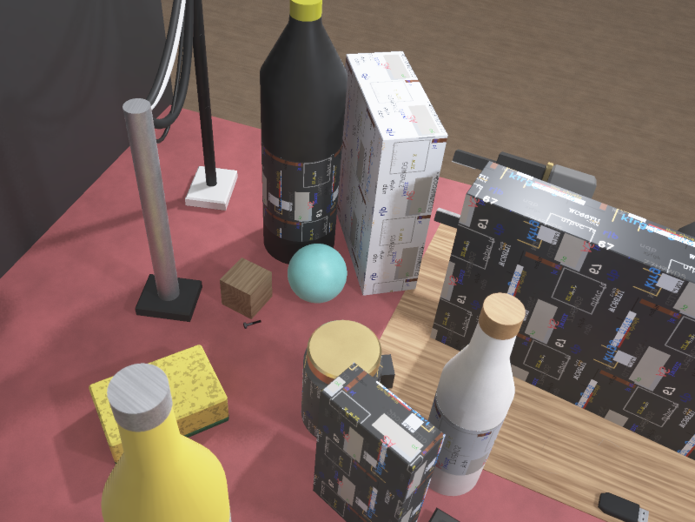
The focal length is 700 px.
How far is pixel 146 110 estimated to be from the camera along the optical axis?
592 millimetres

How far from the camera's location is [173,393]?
25.64 inches

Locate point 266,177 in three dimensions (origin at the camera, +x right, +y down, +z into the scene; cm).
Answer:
(-8.9, -9.2, 76.1)

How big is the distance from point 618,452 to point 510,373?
0.23 metres

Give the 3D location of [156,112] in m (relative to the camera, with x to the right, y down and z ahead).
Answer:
(-0.278, -0.216, 1.015)

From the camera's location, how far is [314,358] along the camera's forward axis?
1.976 ft

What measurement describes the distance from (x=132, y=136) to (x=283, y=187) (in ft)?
0.62

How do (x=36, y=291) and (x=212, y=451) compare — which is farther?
(x=36, y=291)

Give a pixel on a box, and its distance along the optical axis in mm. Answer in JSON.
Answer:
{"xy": [372, 451], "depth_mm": 510}

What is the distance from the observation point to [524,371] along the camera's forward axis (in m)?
0.72

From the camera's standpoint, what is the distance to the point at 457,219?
2.547 feet

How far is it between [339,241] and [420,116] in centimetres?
23.6

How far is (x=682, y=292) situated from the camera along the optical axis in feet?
1.88

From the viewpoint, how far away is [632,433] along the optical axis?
2.297 ft

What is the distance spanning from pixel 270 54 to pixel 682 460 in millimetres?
566

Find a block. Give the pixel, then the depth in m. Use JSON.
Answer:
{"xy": [246, 288], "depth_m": 0.747}

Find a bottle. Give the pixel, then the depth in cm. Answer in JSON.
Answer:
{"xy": [301, 134], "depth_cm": 69.6}

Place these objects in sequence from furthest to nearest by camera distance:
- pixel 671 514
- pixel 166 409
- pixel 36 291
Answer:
1. pixel 36 291
2. pixel 671 514
3. pixel 166 409

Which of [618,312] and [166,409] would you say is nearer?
[166,409]

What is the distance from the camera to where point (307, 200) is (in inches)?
29.91
